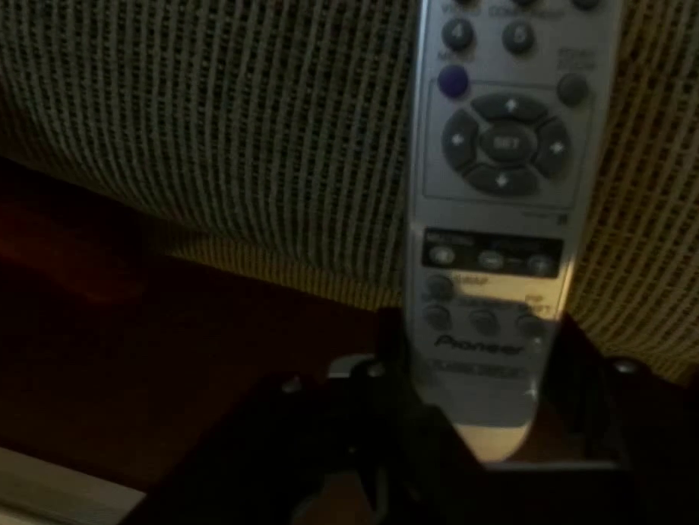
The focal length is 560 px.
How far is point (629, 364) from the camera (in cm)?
12.8
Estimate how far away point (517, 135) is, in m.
0.13
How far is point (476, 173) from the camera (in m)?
0.13
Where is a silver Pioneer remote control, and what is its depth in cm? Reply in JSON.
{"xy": [517, 55], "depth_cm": 12.2}
